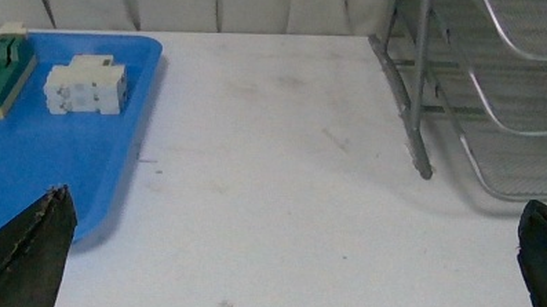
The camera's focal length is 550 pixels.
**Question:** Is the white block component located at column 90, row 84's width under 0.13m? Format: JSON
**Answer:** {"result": true}

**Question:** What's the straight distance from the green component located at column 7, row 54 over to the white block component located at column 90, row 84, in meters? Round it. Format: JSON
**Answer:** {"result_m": 0.12}

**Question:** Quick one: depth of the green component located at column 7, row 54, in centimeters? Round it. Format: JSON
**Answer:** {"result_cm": 61}

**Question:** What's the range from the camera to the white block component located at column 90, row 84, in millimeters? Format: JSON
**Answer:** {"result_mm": 568}

